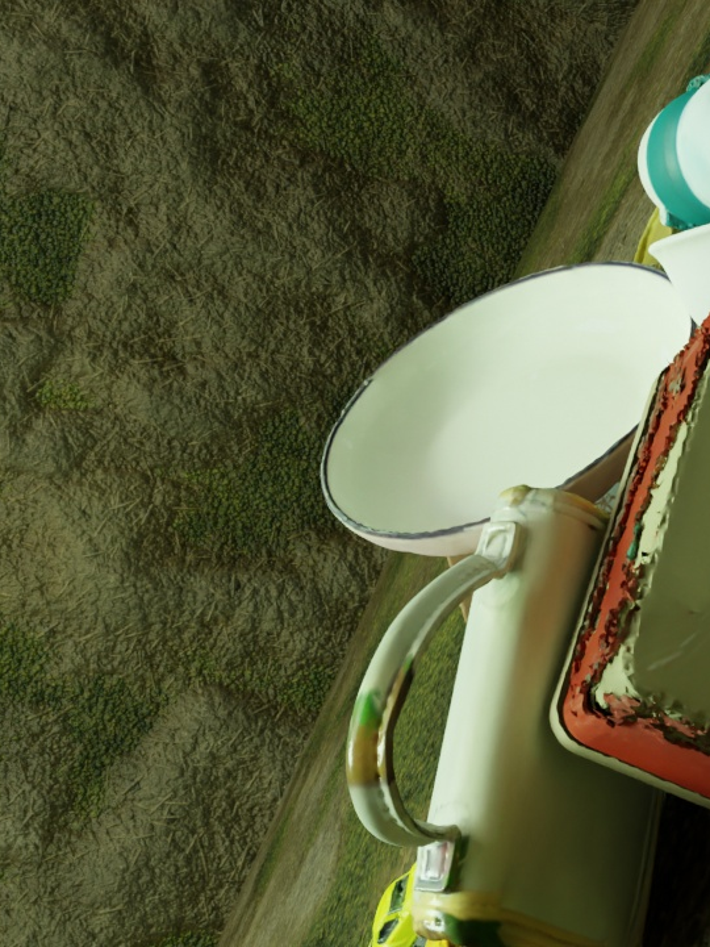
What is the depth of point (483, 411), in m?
0.548
